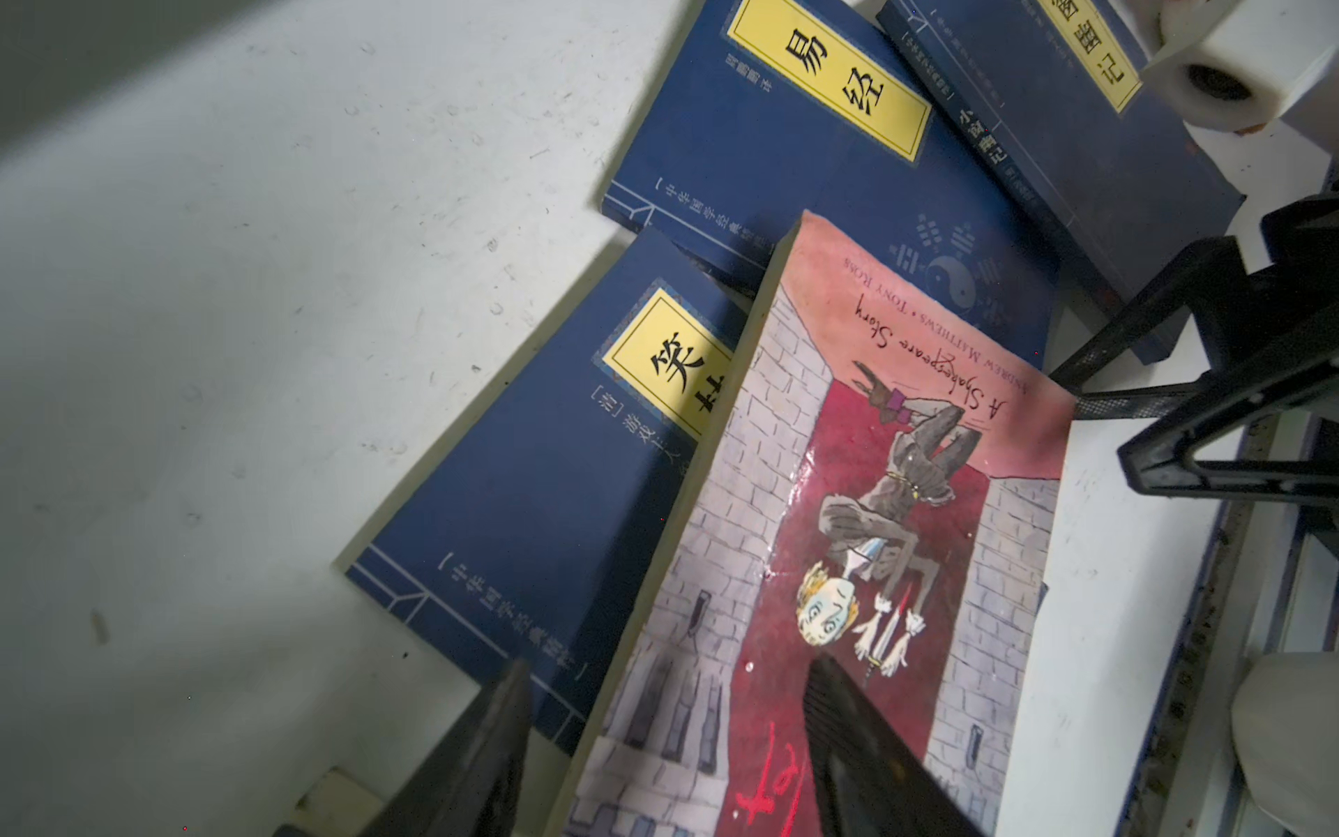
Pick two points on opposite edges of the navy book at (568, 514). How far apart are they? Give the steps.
Real span ≈ 12.9 cm
Opposite edges: (453, 661), (734, 305)
Apparent span = √((734 - 453)² + (661 - 305)²) = 454 px
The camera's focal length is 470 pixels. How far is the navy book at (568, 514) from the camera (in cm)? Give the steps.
Depth = focal length × real span / apparent span = 470 × 12.9 / 454 = 13.4 cm
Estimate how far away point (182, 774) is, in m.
0.114
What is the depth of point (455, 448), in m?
0.134
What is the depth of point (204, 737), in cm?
11.7
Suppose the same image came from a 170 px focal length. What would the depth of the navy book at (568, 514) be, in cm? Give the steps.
Depth = focal length × real span / apparent span = 170 × 12.9 / 454 = 4.8 cm
